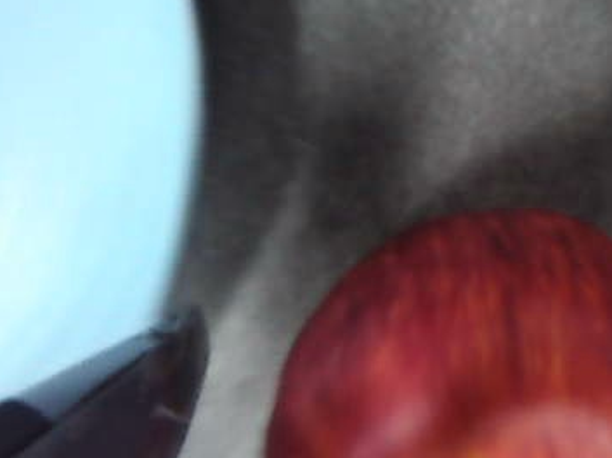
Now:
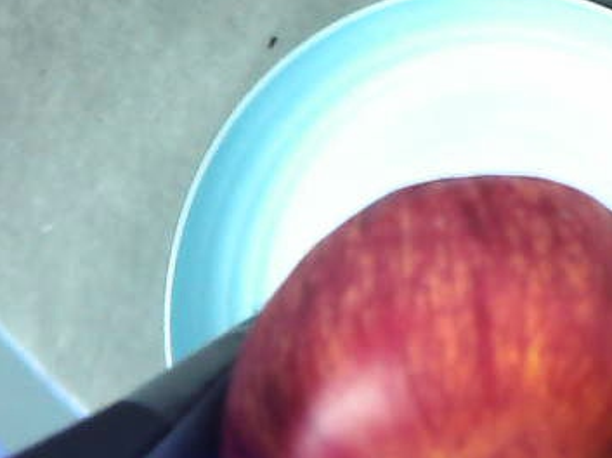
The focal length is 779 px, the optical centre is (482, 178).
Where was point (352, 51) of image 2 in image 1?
out of view
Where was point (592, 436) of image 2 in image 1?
moved
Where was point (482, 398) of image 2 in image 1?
moved
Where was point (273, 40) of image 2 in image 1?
out of view
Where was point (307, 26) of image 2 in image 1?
out of view
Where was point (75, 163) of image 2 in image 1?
out of view
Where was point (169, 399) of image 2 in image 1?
on the gripper
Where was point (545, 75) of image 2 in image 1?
out of view
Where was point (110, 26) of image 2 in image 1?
out of view
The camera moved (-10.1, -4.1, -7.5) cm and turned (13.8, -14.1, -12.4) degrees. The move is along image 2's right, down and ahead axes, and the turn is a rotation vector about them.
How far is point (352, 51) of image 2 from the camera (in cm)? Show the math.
Same point in image 1: out of view, so can't triangulate
Depth by eye: about 26.4 cm
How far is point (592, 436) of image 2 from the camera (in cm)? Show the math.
Same point in image 1: it moved, so can't triangulate
Depth by eye: about 8.2 cm
